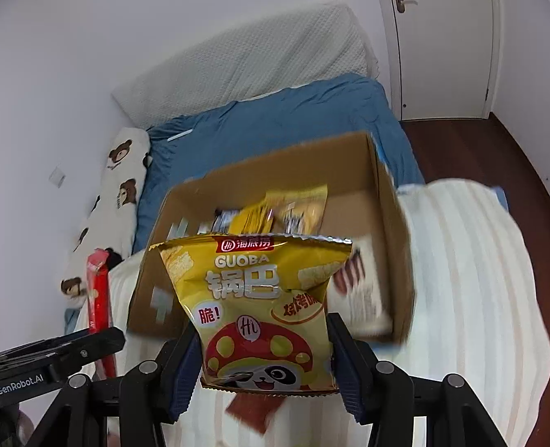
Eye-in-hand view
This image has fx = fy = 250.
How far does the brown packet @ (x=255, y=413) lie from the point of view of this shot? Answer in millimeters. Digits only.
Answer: 254
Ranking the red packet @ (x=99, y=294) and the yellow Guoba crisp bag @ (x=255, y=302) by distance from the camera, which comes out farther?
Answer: red packet
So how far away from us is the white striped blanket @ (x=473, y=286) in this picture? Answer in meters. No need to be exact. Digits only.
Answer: 0.24
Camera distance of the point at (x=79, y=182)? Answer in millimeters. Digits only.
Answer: 1051
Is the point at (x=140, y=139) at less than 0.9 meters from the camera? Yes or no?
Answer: no
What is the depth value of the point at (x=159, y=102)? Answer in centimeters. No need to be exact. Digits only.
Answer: 137
